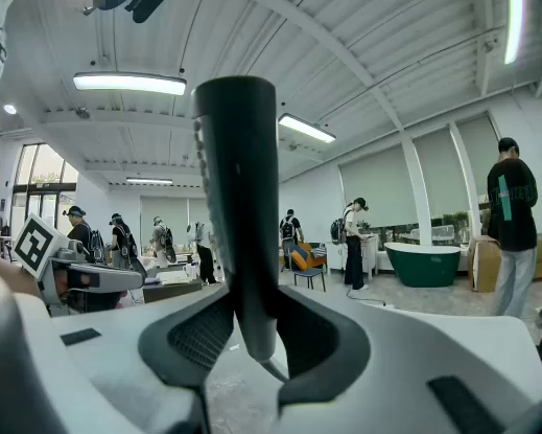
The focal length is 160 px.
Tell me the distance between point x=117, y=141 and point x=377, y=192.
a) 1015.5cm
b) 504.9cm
b
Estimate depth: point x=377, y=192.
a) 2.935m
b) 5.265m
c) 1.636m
a
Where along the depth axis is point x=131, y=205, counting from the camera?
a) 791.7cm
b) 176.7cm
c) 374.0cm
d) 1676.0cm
c
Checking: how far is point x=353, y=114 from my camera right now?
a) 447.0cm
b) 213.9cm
b
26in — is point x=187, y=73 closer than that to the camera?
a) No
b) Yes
a
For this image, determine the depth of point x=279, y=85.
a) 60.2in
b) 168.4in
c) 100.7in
a
